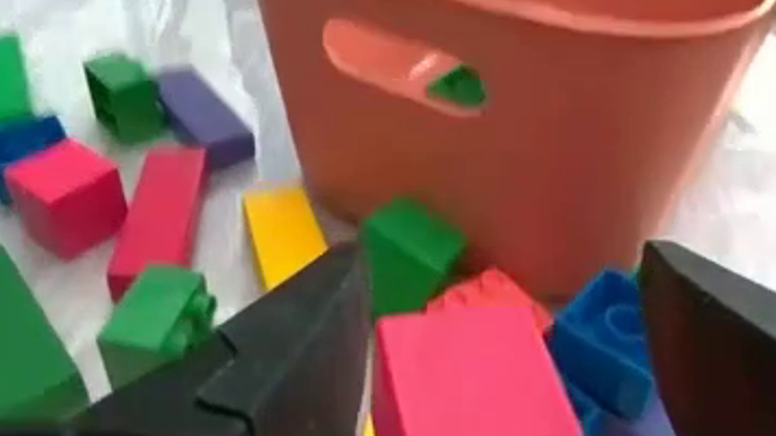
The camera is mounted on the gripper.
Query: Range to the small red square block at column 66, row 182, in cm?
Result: 26.2
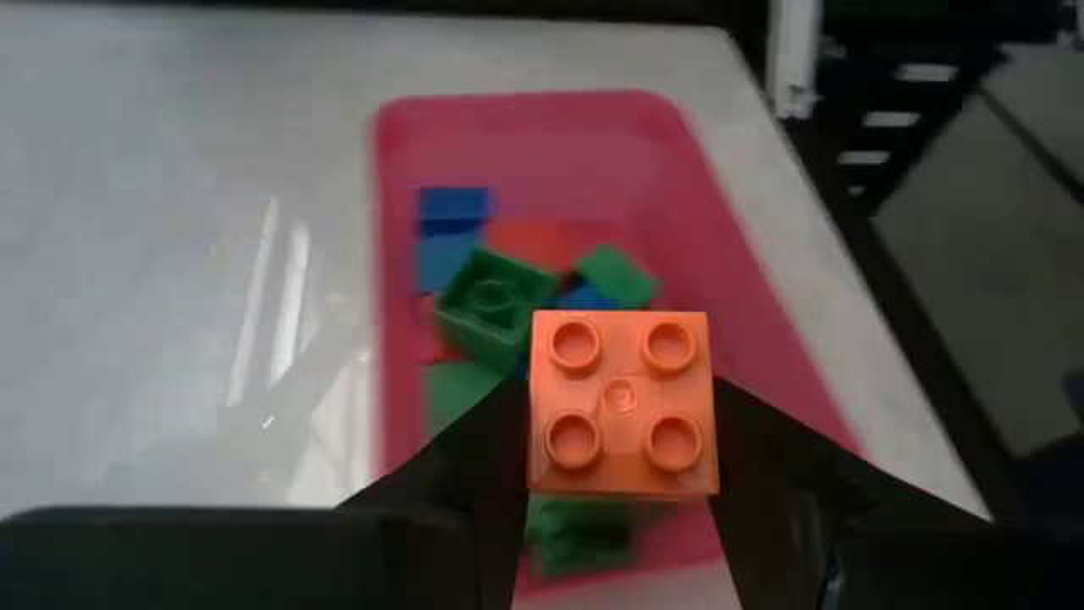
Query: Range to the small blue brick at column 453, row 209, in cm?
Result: 23.6
